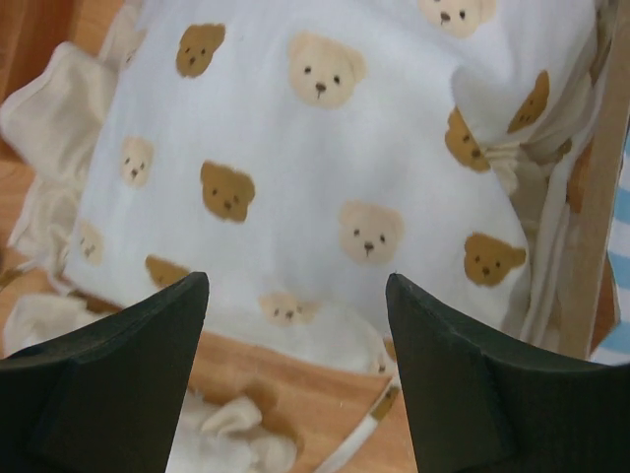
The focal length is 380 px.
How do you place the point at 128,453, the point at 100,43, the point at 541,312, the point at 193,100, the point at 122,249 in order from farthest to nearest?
1. the point at 100,43
2. the point at 122,249
3. the point at 541,312
4. the point at 193,100
5. the point at 128,453

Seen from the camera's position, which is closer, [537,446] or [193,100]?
[537,446]

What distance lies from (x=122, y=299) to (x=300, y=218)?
0.176 m

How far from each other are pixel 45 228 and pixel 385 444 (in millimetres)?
344

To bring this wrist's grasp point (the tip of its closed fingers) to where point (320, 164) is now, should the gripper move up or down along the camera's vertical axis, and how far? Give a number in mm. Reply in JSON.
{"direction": "up", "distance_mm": 55}

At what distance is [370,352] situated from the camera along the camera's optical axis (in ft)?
0.816

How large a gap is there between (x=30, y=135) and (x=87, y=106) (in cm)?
5.0

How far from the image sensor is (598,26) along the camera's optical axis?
0.227 meters

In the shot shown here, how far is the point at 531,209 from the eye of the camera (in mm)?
267

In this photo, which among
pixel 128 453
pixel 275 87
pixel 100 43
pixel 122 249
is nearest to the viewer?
pixel 128 453

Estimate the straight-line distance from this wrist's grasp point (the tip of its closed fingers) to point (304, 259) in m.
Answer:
0.057

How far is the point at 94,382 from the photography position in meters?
0.073

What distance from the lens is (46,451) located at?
64 mm

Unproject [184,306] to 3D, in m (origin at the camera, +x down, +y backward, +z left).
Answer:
(0.024, -0.125, 0.042)

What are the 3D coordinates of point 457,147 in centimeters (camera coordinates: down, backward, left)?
(-4.2, -18.7, -7.1)

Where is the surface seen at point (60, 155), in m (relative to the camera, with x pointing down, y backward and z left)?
(-0.065, -0.313, 0.208)

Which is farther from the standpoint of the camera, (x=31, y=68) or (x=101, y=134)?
(x=31, y=68)

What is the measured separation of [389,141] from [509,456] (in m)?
0.151

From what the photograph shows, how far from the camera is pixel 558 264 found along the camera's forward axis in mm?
234

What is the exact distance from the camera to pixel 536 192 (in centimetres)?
27.2

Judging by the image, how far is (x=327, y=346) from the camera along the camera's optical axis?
25.5 cm

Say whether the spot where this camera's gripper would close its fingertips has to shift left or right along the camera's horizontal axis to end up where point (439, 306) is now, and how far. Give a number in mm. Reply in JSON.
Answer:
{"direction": "right", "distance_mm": 43}

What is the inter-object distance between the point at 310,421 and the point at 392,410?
0.067m

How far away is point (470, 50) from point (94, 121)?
300 mm

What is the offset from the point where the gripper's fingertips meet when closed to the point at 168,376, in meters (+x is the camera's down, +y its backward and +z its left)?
(0.023, 0.037, 0.036)

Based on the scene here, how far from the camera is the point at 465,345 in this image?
0.081 m
